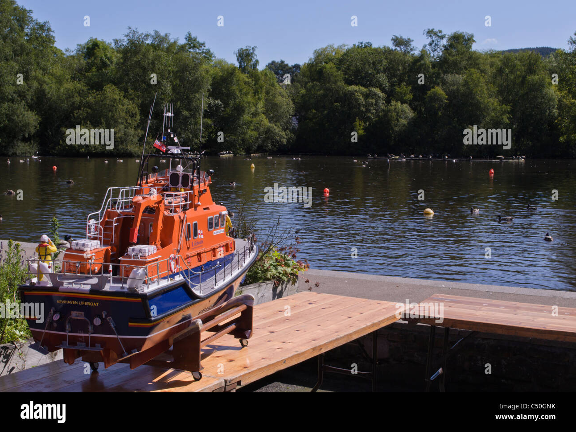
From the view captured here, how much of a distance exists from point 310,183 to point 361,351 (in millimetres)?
44483

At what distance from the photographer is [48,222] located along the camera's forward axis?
1211 inches

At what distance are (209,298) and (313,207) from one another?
1165 inches

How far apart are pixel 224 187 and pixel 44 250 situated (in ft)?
130

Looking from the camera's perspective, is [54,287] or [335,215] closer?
[54,287]

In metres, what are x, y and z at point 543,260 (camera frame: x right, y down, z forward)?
(10.92, 1.90, 24.64)

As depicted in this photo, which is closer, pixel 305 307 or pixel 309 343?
pixel 309 343

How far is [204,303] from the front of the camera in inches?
399

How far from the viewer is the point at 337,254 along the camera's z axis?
24.7 m

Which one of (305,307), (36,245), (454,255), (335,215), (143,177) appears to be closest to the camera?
(305,307)

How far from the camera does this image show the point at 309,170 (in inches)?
2835

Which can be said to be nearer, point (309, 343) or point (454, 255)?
point (309, 343)

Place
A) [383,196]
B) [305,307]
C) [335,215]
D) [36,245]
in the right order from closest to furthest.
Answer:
1. [305,307]
2. [36,245]
3. [335,215]
4. [383,196]

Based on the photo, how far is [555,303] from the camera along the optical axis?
1313cm

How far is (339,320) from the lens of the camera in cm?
917

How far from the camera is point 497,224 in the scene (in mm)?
34062

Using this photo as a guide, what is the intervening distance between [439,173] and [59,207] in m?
47.0

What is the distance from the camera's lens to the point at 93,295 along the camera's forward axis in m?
7.87

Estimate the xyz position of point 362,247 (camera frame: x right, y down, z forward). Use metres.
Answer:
(3.43, 1.45, 26.50)

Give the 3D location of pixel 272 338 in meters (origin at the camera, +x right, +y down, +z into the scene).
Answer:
(-0.22, 1.78, 8.41)

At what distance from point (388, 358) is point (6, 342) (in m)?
6.82

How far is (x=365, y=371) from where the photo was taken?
453 inches
